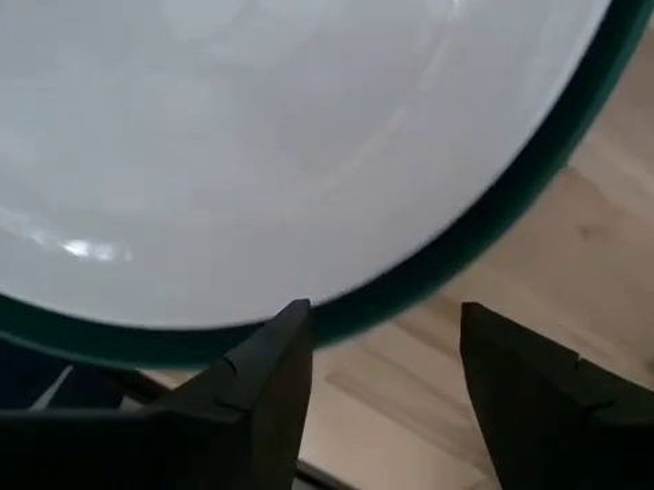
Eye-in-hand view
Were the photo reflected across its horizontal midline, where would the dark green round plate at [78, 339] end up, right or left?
left
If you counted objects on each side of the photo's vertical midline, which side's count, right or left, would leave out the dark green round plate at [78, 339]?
right
